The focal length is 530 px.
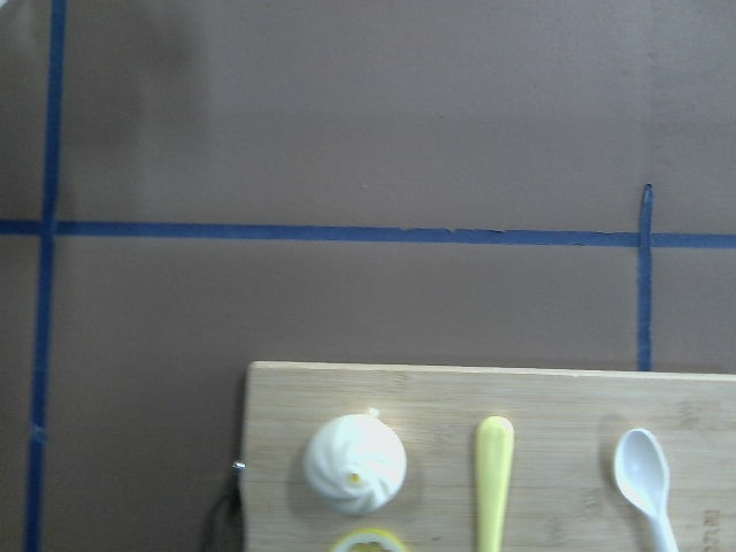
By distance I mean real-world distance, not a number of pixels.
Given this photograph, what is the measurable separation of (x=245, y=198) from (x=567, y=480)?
0.249 m

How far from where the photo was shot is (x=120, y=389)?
31.5cm

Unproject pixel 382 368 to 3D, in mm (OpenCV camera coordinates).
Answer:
(8, 51, 306)

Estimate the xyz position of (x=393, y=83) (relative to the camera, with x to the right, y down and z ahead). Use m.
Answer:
(0.016, -0.121, 0.330)

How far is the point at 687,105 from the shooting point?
329 millimetres

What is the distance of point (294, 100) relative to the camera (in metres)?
0.329

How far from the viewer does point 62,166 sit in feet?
1.064

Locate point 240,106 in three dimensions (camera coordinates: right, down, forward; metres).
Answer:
(-0.078, -0.106, 0.328)

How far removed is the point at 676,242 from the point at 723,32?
5.36 inches

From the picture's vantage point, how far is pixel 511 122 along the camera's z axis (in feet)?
1.077

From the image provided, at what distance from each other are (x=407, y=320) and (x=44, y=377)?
0.713ft

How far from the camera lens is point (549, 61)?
0.330 m

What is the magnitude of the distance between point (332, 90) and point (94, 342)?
208mm

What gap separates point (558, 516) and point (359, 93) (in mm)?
274

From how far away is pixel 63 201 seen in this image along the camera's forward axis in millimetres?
323

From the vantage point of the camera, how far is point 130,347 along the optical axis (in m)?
0.317

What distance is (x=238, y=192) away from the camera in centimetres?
32.5

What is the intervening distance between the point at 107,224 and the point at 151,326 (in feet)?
0.220

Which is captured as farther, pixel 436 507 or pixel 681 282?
pixel 681 282

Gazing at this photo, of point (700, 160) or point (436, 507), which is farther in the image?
point (700, 160)
